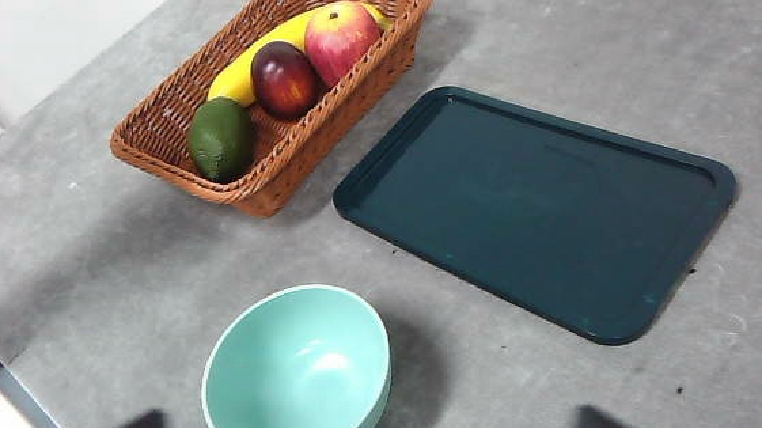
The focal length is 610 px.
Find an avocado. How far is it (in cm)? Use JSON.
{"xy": [223, 135], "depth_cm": 52.8}
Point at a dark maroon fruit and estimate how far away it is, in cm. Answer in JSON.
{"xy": [284, 76], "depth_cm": 54.8}
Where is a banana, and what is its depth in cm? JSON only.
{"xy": [237, 76], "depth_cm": 58.3}
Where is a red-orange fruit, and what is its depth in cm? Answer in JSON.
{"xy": [342, 40], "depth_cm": 53.7}
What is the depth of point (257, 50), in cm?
56.9
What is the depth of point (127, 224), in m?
0.581
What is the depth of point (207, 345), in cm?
47.1
